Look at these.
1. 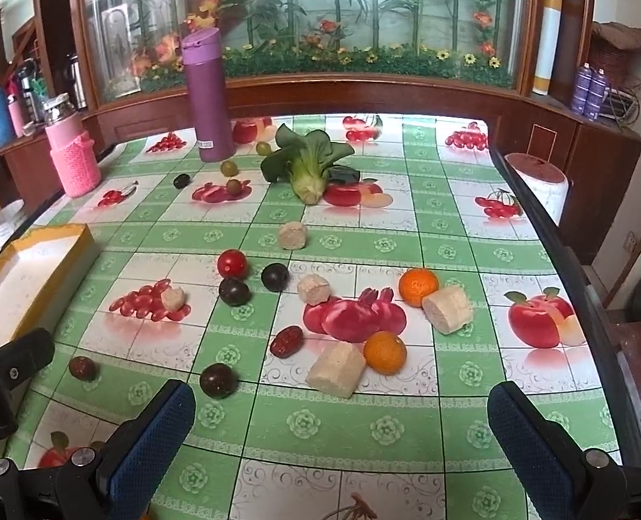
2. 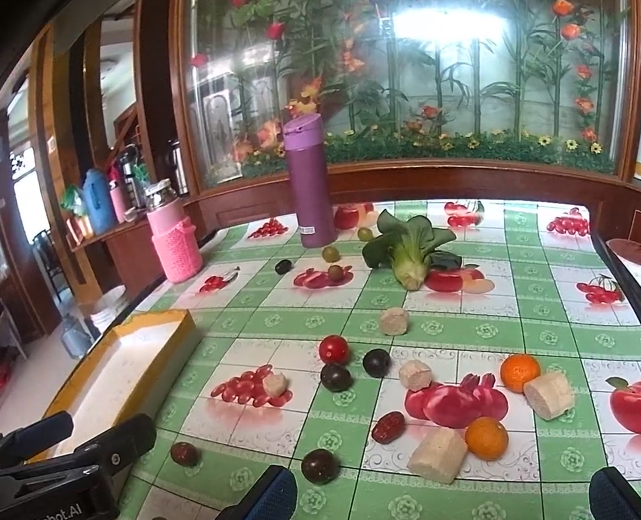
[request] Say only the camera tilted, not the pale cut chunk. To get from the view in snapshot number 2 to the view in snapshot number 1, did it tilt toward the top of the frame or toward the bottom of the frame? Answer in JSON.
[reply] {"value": "toward the bottom of the frame"}
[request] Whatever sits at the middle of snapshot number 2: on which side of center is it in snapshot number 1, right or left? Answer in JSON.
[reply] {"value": "left"}
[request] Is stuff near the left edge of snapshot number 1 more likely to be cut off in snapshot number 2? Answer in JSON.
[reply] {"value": "no"}
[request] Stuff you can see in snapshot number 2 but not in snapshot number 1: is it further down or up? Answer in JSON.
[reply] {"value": "up"}
